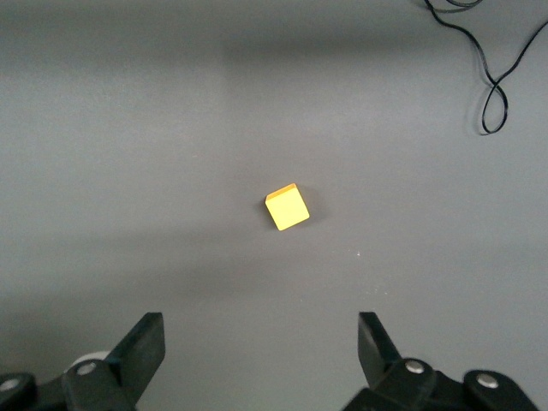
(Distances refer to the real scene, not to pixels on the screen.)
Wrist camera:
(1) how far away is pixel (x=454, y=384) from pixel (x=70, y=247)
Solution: A string stretched from pixel (x=70, y=247) to pixel (x=454, y=384) would measure 60.4 cm.
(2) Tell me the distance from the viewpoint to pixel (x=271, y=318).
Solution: In this image, the depth of pixel (x=271, y=318) is roughly 58.1 cm.
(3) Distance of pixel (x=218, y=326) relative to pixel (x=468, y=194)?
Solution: Pixel (x=468, y=194) and pixel (x=218, y=326) are 47.6 cm apart.
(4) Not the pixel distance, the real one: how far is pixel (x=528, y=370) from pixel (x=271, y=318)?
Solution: Going straight from pixel (x=528, y=370) to pixel (x=271, y=318) covers 48.1 cm.
